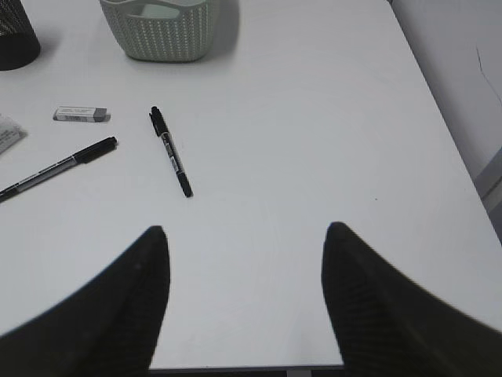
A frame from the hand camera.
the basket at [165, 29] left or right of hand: left
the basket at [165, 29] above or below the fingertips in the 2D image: above
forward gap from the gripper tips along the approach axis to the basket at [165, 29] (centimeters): 41.5
